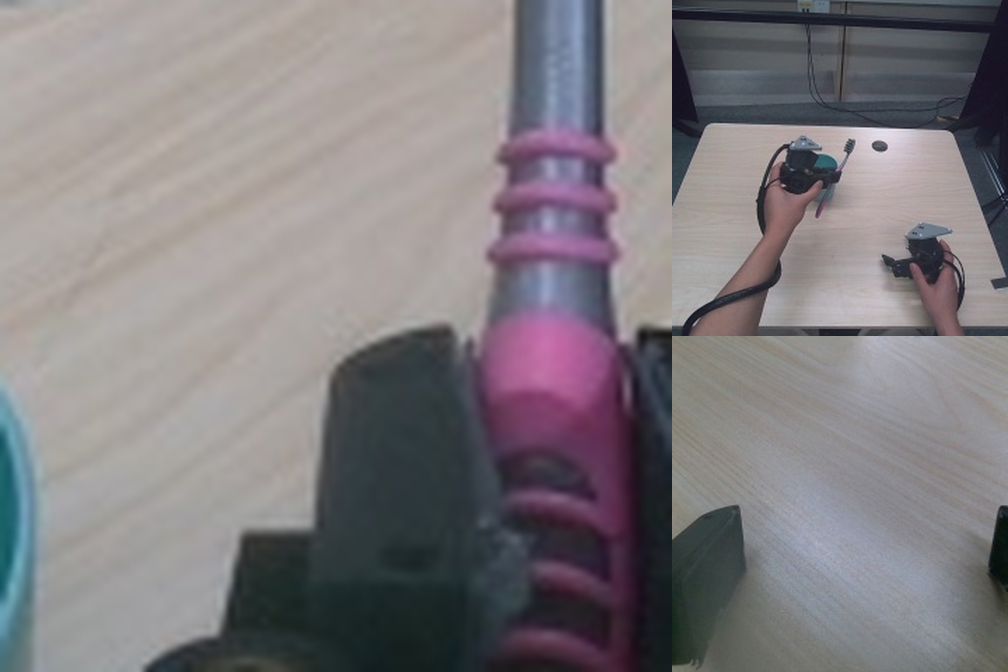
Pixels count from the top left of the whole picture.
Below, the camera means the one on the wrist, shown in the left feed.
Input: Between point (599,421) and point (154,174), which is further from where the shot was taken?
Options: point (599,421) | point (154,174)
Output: point (154,174)
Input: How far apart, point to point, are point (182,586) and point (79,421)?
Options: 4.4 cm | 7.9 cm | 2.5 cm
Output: 4.4 cm
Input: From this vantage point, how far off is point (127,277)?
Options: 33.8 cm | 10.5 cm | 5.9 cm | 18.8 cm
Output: 33.8 cm
